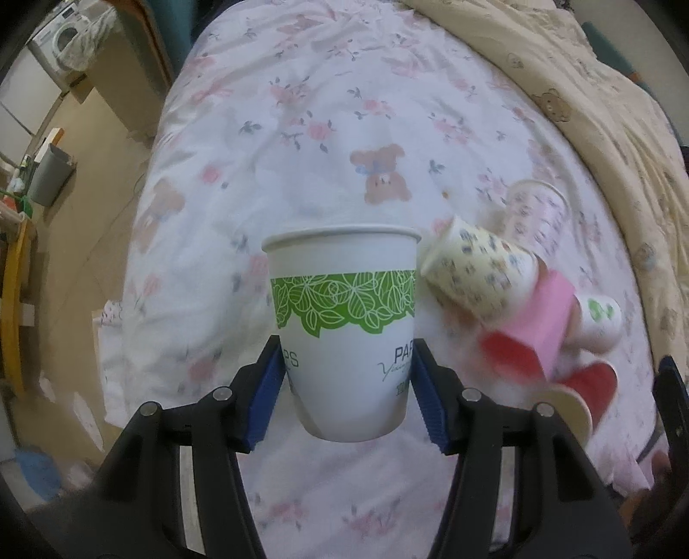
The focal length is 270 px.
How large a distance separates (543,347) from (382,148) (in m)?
0.220

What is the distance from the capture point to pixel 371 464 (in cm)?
17.3

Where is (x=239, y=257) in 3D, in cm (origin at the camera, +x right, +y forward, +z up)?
(-7.9, 18.5, 1.4)

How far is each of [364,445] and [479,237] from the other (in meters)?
0.176

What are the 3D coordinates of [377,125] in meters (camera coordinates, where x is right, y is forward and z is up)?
(0.031, 0.232, 0.150)

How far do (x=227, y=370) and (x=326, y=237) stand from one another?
0.472ft

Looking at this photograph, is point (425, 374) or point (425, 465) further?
point (425, 465)

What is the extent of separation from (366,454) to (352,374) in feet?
0.448

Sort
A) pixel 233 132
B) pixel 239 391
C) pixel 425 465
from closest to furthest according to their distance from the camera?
pixel 239 391 < pixel 425 465 < pixel 233 132

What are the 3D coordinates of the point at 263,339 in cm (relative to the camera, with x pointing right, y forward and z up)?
(-6.0, 18.3, -4.6)

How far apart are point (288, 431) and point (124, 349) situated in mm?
148

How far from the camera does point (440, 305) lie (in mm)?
207

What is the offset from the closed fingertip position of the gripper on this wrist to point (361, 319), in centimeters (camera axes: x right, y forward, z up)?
(0.5, -4.4, 2.1)

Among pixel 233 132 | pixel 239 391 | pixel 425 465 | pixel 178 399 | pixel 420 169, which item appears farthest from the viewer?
pixel 420 169

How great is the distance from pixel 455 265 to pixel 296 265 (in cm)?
11.8

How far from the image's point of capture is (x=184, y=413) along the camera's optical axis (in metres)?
0.068

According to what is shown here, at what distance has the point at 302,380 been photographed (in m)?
0.095

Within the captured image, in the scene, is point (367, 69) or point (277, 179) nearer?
point (277, 179)

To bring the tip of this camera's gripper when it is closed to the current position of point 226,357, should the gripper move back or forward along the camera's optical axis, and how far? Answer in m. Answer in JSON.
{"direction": "forward", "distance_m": 0.042}

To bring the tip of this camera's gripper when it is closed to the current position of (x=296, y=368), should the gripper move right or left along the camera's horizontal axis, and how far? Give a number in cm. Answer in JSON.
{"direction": "left", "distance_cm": 1.9}

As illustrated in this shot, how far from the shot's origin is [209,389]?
0.165 meters

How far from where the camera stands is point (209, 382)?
165mm

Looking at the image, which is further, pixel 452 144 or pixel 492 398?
pixel 452 144

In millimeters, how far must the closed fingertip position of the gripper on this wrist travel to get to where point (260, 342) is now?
82

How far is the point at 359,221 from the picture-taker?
211 mm

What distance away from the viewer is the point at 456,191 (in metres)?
0.237

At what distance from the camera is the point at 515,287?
153 mm
